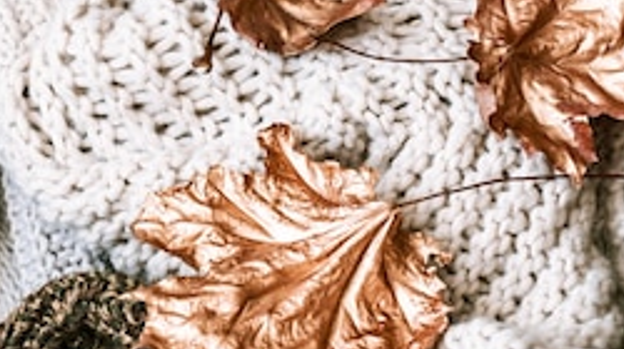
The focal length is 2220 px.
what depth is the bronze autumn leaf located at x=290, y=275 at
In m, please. About 0.709 m
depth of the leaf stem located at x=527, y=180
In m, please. About 0.733 m
